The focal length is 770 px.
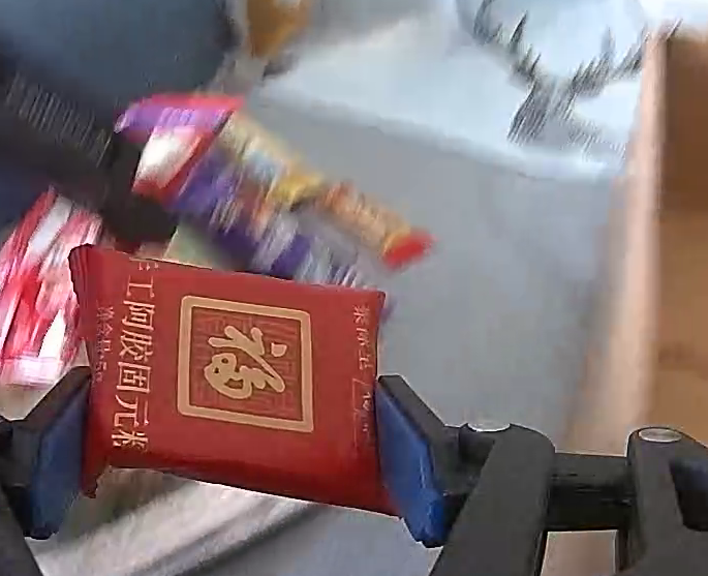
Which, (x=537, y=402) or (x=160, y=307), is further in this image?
(x=537, y=402)

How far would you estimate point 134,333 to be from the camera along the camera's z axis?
12.1 centimetres

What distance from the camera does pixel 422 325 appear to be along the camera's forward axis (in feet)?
1.273

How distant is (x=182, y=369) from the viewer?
0.393 ft

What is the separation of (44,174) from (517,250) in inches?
12.29

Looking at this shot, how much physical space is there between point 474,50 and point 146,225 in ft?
1.568

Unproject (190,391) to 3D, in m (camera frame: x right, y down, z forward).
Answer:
(-0.025, 0.016, 0.118)

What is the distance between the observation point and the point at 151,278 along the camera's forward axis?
0.125 meters

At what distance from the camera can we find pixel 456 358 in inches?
14.61

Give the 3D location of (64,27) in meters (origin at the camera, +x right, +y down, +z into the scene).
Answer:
(-0.172, -0.156, 0.422)

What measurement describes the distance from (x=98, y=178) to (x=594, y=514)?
0.466ft

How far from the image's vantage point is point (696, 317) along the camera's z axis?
1.172 ft

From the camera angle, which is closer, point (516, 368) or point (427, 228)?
point (516, 368)

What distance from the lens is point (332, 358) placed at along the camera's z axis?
0.126m

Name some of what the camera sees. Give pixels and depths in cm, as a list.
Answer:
- gold emblem (235,373): 12.1 cm

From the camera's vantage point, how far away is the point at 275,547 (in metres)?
0.286

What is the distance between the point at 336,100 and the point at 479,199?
14.9 cm

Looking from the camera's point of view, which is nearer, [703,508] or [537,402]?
[703,508]
